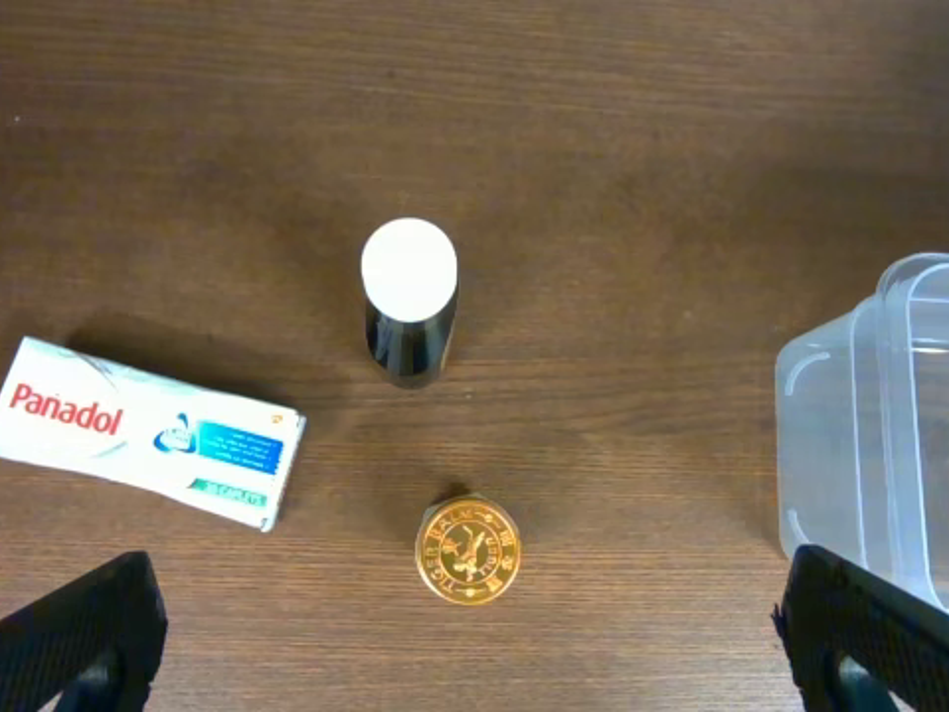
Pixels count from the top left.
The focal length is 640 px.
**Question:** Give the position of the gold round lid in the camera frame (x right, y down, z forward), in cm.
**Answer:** (-0.3, 6.8, 24.4)

